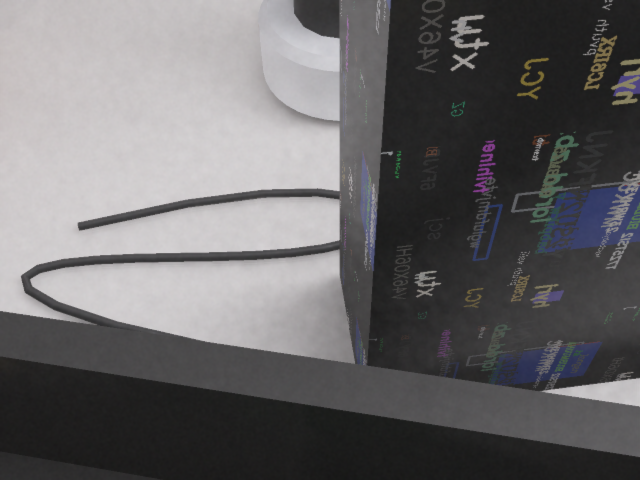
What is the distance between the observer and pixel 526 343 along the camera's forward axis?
0.217m

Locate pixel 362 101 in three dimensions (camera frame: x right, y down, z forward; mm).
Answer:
(9, -30, 162)

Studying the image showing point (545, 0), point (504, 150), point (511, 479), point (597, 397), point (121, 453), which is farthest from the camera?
point (597, 397)

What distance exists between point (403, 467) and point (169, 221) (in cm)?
14.9

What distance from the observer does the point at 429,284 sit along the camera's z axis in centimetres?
18.5

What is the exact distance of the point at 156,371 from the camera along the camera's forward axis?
6.73 inches

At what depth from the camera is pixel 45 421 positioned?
205 millimetres

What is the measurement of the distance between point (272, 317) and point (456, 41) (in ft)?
0.521

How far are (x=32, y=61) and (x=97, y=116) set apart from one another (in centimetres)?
5.4

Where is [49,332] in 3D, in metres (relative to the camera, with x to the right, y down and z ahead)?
(-0.065, 0.022, 0.178)

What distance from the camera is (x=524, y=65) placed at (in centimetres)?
13.1

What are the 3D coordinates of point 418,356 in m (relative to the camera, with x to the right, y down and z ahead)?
(0.028, 0.034, 0.215)

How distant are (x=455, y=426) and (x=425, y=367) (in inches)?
2.35

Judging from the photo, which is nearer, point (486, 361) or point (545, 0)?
point (545, 0)

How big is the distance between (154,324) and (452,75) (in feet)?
0.553

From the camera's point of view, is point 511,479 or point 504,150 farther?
point 511,479

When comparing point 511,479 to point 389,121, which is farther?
point 511,479

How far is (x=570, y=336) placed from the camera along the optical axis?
0.217 meters

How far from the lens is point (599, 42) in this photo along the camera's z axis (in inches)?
5.08

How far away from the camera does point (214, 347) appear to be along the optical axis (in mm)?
174

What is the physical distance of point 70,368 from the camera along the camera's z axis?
17.3cm

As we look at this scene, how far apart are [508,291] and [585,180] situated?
4.3 cm

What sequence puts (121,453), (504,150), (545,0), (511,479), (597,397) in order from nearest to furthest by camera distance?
(545,0) < (504,150) < (511,479) < (121,453) < (597,397)
